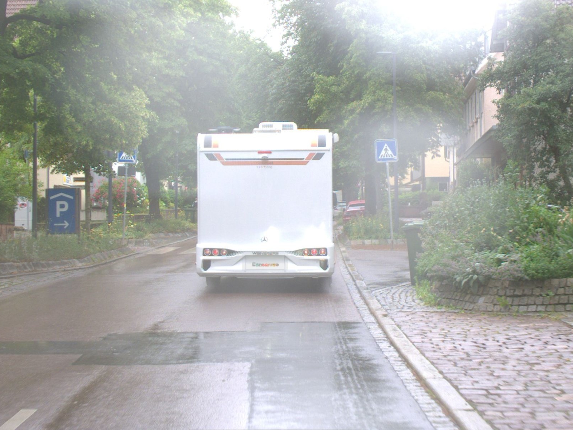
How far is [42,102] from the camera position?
3370 cm

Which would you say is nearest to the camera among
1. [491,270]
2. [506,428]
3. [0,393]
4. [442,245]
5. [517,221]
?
[506,428]

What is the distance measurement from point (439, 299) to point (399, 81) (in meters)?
26.9

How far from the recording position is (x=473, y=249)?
1687cm

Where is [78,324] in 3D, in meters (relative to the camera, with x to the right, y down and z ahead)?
(-2.57, 1.35, 15.11)

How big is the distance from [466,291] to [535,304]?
4.21 feet

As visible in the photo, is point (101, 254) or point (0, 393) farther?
point (101, 254)

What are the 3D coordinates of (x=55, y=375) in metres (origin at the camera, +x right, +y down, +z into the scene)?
(-2.05, 1.41, 10.87)

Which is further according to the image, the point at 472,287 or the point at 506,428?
the point at 472,287

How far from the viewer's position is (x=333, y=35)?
148 feet

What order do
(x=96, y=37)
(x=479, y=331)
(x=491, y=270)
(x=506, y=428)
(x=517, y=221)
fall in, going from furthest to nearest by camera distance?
1. (x=96, y=37)
2. (x=517, y=221)
3. (x=491, y=270)
4. (x=479, y=331)
5. (x=506, y=428)

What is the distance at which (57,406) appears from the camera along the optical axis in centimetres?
919

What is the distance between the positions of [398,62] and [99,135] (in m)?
13.4

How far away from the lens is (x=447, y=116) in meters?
42.8

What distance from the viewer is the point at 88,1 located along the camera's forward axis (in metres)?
26.5

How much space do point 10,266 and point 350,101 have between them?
20.8 metres

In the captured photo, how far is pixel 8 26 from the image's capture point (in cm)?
2580

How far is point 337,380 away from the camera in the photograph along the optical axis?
1938 cm

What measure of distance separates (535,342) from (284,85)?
33.9 metres

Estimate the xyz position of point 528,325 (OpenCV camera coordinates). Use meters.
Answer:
(2.82, 1.28, 14.31)

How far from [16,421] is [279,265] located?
1103 centimetres

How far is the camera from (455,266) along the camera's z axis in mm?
16503

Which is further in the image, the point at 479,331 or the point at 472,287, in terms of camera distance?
the point at 472,287
